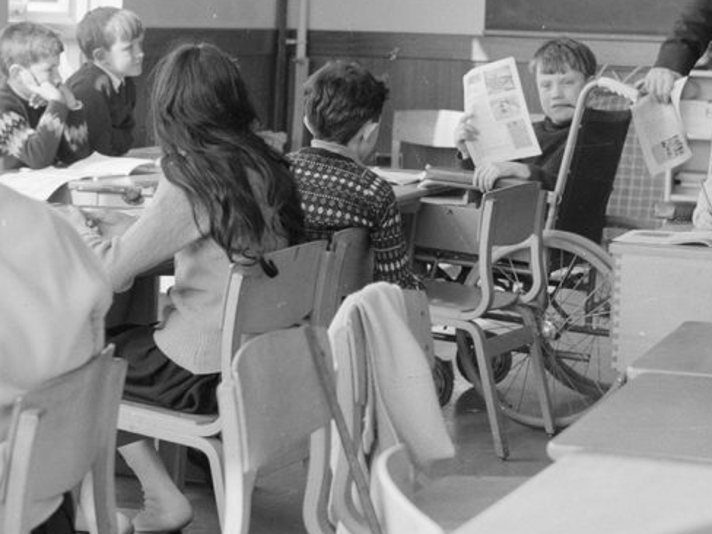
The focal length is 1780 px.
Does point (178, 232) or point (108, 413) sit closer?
point (108, 413)

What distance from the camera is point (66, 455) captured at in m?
2.24

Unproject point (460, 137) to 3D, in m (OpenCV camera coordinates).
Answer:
(0.33, -0.41, 5.61)

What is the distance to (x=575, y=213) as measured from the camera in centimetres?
563

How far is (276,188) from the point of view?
365 centimetres

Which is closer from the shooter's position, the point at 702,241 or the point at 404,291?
the point at 404,291

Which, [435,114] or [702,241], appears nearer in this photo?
[702,241]

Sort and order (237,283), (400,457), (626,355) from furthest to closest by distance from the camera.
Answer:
(626,355) → (237,283) → (400,457)

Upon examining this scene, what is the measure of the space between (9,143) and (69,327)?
3.62 m

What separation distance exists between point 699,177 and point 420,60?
1.74 metres

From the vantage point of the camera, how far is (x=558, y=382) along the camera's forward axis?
19.3 ft

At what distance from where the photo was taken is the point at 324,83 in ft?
14.0

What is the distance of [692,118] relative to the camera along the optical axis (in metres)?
8.69

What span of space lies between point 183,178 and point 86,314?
126cm

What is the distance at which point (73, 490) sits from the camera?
2483 millimetres

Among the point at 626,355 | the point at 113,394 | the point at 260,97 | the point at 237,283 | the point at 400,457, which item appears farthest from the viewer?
the point at 260,97

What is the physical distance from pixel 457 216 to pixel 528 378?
2.72ft

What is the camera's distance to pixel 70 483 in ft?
7.50

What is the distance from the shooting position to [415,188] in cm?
534

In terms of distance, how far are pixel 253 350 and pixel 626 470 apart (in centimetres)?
52

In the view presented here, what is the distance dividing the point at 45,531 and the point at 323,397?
0.42m

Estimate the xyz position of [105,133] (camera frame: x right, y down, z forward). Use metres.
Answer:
(-0.86, -0.46, 6.14)

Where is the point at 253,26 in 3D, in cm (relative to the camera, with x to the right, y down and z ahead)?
(-54, -126, 931)
